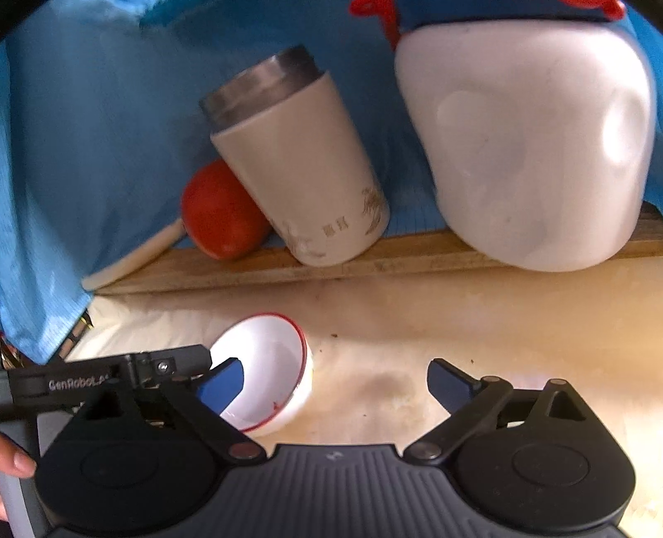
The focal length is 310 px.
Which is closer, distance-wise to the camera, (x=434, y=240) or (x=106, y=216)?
(x=434, y=240)

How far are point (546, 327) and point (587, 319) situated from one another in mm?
24

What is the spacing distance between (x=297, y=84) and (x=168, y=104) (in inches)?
4.78

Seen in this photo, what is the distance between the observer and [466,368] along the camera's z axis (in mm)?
159

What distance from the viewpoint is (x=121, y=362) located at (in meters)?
0.13

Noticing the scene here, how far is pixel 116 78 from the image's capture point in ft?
0.52

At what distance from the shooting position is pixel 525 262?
0.11 metres

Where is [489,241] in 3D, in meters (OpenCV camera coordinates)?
(0.062, -0.019, 0.112)

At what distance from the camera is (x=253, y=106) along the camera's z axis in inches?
4.07

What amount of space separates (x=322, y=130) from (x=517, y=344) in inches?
5.76

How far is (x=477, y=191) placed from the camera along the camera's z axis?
0.10 meters

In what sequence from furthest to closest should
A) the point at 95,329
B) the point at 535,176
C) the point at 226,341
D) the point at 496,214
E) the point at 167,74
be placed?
1. the point at 95,329
2. the point at 226,341
3. the point at 167,74
4. the point at 496,214
5. the point at 535,176

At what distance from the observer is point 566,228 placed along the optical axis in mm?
82

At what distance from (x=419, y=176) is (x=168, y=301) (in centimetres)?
31.3

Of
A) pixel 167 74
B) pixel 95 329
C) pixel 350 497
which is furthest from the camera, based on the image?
pixel 95 329

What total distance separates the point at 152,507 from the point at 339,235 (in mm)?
134

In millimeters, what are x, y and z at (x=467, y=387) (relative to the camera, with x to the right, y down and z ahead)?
(44, 34, 92)

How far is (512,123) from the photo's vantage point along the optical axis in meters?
0.07

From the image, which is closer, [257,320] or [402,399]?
[402,399]

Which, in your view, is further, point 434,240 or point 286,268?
point 286,268

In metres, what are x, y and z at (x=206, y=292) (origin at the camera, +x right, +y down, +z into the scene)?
(-0.135, 0.005, 0.297)

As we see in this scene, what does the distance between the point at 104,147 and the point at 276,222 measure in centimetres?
24.2

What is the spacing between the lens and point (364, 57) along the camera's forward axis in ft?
0.42
